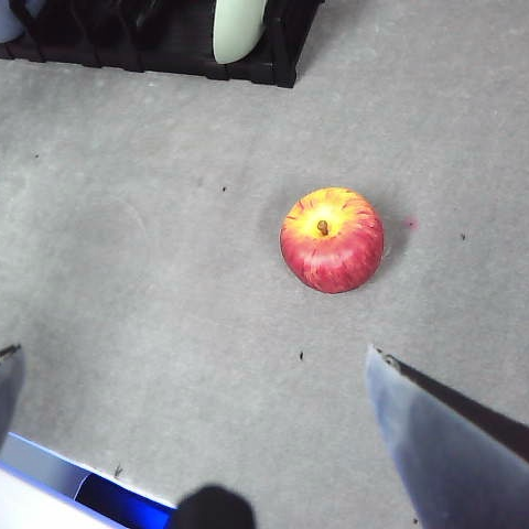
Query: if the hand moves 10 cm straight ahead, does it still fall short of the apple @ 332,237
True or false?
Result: true
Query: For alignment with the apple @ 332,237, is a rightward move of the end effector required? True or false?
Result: true
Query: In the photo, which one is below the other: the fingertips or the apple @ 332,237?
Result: the fingertips
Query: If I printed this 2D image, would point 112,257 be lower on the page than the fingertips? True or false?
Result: false
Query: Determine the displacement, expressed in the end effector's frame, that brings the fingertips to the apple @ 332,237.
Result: right by 8.4 cm, down by 3.2 cm, forward by 20.1 cm
